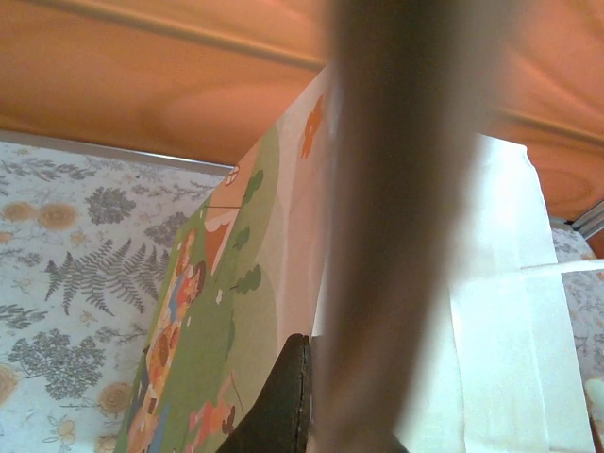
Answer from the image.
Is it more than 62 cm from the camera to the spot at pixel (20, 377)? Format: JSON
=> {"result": false}
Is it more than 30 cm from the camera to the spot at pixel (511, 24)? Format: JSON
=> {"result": true}
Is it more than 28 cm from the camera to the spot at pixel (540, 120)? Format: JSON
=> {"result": true}
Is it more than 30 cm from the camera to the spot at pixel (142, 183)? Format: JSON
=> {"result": true}
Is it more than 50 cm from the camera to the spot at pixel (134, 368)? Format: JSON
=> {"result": false}
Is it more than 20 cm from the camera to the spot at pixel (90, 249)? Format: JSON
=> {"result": true}
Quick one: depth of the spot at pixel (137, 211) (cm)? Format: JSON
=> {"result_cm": 47.7}
